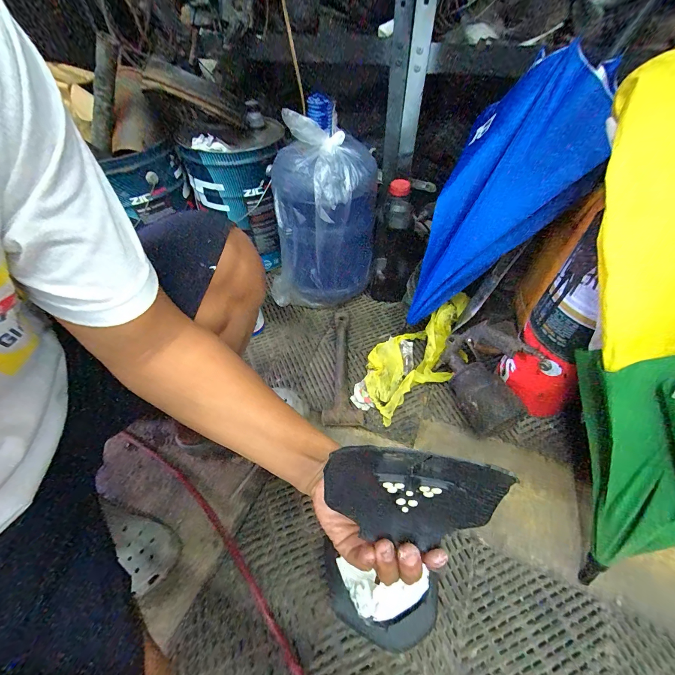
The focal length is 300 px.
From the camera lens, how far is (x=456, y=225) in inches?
27.75

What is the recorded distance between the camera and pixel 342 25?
0.798 meters

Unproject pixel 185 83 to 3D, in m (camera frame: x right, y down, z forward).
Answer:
(-0.336, -0.564, 0.672)

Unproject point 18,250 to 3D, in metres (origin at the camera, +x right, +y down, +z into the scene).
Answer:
(-0.210, -0.057, 0.199)

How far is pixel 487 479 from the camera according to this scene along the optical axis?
203 millimetres

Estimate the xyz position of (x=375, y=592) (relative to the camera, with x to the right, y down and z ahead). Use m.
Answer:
(0.056, 0.378, 0.450)

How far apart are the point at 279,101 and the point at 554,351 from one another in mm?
941

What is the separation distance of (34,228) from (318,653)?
62.7 cm

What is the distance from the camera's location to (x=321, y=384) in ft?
2.526

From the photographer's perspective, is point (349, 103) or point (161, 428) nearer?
point (161, 428)

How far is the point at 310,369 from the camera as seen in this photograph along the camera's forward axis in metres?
0.797

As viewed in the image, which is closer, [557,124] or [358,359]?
[557,124]

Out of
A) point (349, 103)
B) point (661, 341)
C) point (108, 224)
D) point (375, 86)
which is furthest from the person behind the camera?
point (349, 103)

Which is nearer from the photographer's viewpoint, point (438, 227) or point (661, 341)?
point (661, 341)

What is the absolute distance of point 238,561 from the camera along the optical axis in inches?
21.16

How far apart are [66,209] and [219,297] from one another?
0.533 ft

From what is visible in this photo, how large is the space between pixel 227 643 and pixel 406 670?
10.97 inches

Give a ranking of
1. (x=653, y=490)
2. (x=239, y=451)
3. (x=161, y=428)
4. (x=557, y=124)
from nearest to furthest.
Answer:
(x=239, y=451) < (x=653, y=490) < (x=557, y=124) < (x=161, y=428)

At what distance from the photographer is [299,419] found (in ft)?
1.164

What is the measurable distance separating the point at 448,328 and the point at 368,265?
287 millimetres

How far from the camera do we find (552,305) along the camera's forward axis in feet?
1.712

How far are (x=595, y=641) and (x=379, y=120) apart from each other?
3.934 feet

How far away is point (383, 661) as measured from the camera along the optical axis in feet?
1.503
